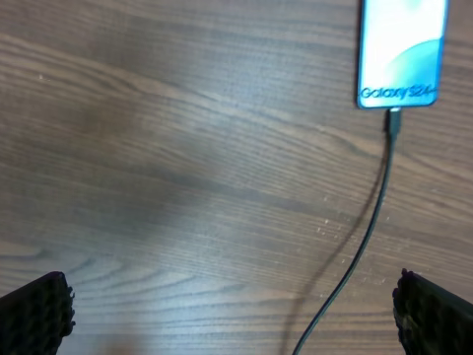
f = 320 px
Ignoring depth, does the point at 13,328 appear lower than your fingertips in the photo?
yes

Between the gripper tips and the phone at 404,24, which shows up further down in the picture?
the gripper tips

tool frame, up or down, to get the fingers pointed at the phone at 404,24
up

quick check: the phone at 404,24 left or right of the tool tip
right

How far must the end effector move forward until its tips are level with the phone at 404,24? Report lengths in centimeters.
22.4 cm

